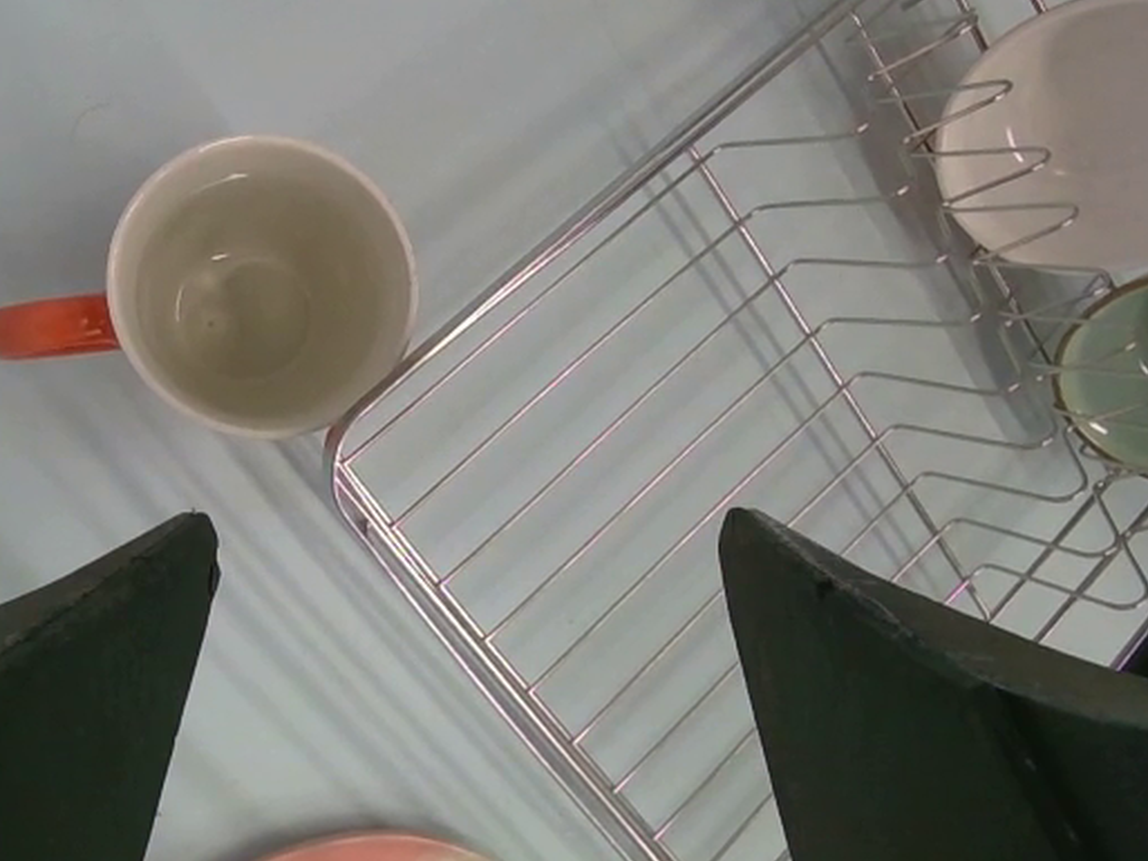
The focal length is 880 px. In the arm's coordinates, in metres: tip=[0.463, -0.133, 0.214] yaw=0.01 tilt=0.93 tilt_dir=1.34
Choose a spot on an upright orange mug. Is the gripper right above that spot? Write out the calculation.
Upright orange mug: at (262, 285)
Spot straight below the gripper: (313, 480)
Error right in the picture ≈ -0.020 m
Error up in the picture ≈ 0.073 m
Picture right, in the arm's axes = (cos(yaw), sin(yaw)) = (cos(0.01), sin(0.01)) = (1.000, 0.010)
Picture up, in the arm's axes = (-sin(yaw), cos(yaw)) = (-0.010, 1.000)
Move = error right × picture right + error up × picture up = -0.020 × (1.000, 0.010) + 0.073 × (-0.010, 1.000) = (-0.021, 0.073) m
New position = tip + move = (0.463, -0.133) + (-0.021, 0.073) = (0.442, -0.060) m
Length of the move = √((-0.021)² + 0.073²) = 0.076 m
Lined up (within 0.02 m)? 0.076 ≥ 0.02, so no
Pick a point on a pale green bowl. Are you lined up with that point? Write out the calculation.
Pale green bowl: at (1128, 345)
Spot straight below the gripper: (313, 480)
Error right in the picture ≈ 0.363 m
Error up in the picture ≈ 0.057 m
Picture right, in the arm's axes = (cos(yaw), sin(yaw)) = (cos(0.01), sin(0.01)) = (1.000, 0.010)
Picture up, in the arm's axes = (-sin(yaw), cos(yaw)) = (-0.010, 1.000)
Move = error right × picture right + error up × picture up = 0.363 × (1.000, 0.010) + 0.057 × (-0.010, 1.000) = (0.362, 0.061) m
New position = tip + move = (0.463, -0.133) + (0.362, 0.061) = (0.825, -0.072) m
Length of the move = √(0.362² + 0.061²) = 0.367 m
Lined up (within 0.02 m)? 0.367 ≥ 0.02, so no
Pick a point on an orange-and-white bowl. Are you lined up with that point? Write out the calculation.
Orange-and-white bowl: at (1061, 121)
Spot straight below the gripper: (313, 480)
Error right in the picture ≈ 0.310 m
Error up in the picture ≈ 0.152 m
Picture right, in the arm's axes = (cos(yaw), sin(yaw)) = (cos(0.01), sin(0.01)) = (1.000, 0.010)
Picture up, in the arm's axes = (-sin(yaw), cos(yaw)) = (-0.010, 1.000)
Move = error right × picture right + error up × picture up = 0.310 × (1.000, 0.010) + 0.152 × (-0.010, 1.000) = (0.308, 0.155) m
New position = tip + move = (0.463, -0.133) + (0.308, 0.155) = (0.771, 0.022) m
Length of the move = √(0.308² + 0.155²) = 0.345 m
Lined up (within 0.02 m)? 0.345 ≥ 0.02, so no
